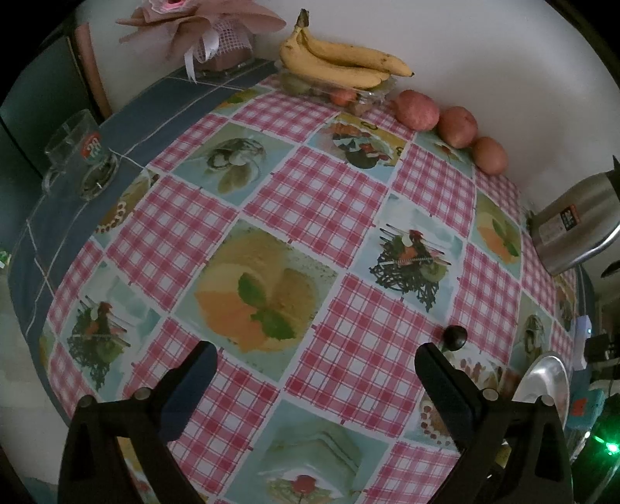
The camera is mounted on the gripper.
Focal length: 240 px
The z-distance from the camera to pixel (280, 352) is 7.6 in.
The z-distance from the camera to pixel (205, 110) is 11.2 in.
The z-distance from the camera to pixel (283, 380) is 7.3 in.
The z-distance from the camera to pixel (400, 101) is 11.5 in.
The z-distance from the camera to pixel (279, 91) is 12.5 in.
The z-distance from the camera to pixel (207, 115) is 11.0 in.
